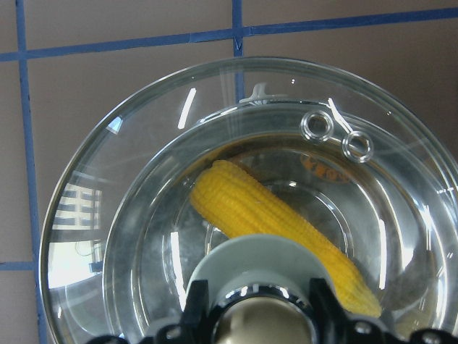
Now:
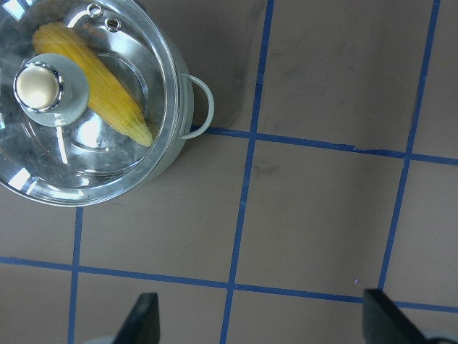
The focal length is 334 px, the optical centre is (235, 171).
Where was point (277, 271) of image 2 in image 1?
out of view
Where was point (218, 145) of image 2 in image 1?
hidden
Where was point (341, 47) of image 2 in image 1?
out of view
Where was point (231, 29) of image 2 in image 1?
[434, 110]
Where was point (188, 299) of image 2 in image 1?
out of view
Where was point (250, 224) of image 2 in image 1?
out of view
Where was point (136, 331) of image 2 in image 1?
on the gripper
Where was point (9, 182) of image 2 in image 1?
out of view
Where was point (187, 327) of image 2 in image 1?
out of view
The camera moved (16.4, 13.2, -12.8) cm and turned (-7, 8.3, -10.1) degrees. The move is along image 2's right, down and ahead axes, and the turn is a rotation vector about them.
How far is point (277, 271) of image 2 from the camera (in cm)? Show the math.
In image 1: out of view, so can't triangulate
Depth ≈ 52.6 cm
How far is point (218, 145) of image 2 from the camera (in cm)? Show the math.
In image 1: hidden, so can't triangulate
Depth ≈ 49.6 cm
